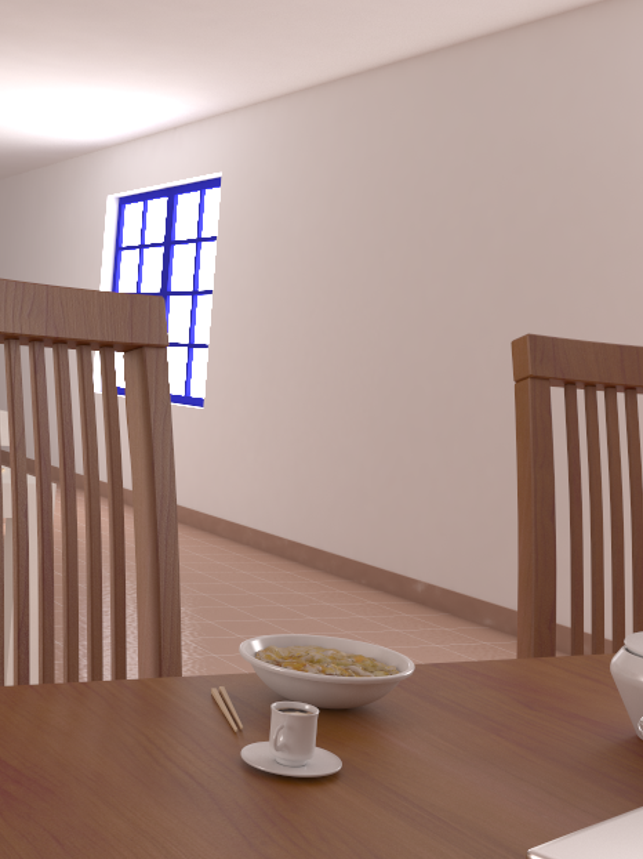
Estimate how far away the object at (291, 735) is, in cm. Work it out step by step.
Edges: (243, 759), (340, 760)
Physical span ~ 6.3 cm
Span in pixels = sqrt((340 - 243)**2 + (760 - 759)**2) = 97 px
Focal length ~ 1220 px
Depth = focal length * physical span / span in pixels = 1220 * 6.3 / 97 = 79.2 cm
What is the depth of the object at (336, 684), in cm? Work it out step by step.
Edges: (240, 654), (413, 668)
Physical span ~ 13.5 cm
Span in pixels = sqrt((413 - 240)**2 + (668 - 654)**2) = 174 px
Depth = focal length * physical span / span in pixels = 1220 * 13.5 / 174 = 94.7 cm
